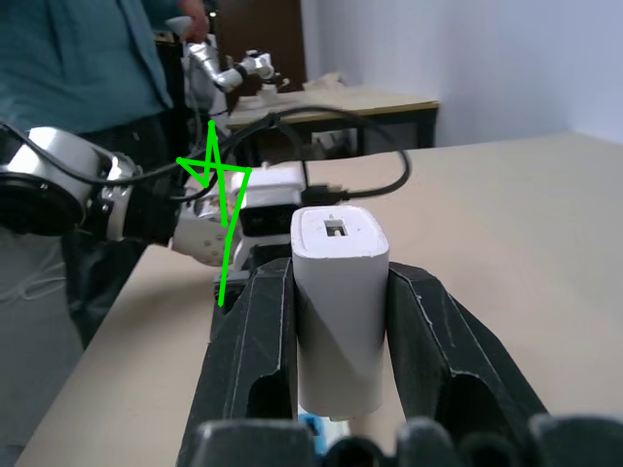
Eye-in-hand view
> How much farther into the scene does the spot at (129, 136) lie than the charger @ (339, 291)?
About 32.6 inches.
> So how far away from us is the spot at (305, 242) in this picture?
About 3.5 inches.
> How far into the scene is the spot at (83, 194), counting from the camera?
About 11.5 inches.
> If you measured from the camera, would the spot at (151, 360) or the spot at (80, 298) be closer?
The spot at (151, 360).
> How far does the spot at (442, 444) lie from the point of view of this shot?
About 1.9 inches.
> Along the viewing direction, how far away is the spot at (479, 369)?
About 2.4 inches.
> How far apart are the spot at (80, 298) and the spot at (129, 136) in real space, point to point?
About 16.6 inches.
